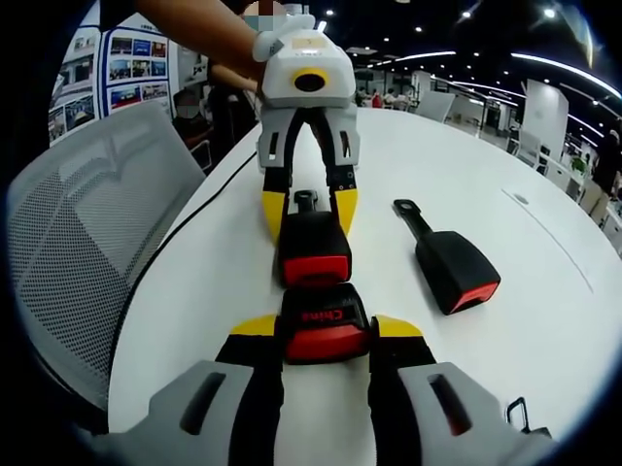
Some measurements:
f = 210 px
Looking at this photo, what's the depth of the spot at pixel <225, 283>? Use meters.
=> 0.154m
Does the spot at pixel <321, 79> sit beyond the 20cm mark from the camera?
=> No
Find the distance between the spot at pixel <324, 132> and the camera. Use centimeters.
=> 18.3cm
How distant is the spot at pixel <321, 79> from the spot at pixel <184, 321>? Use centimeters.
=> 20.6cm
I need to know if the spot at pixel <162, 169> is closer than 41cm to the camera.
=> Yes
